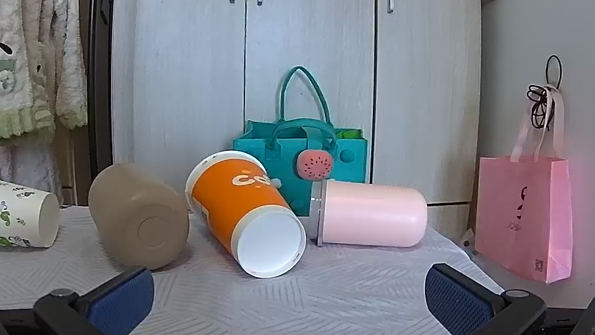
the pink tumbler located at x=366, y=214, width
Report lengths in mm. Answer: 58mm
will need to grip the orange cup, how wide is it
Report lengths in mm. Answer: 65mm
Need to know how long the pink tumbler located at x=366, y=214 is before moving on. Report lengths in mm. Answer: 112mm
Out of the teal bag and the grey patterned cloth, which is closer in? Answer: the grey patterned cloth
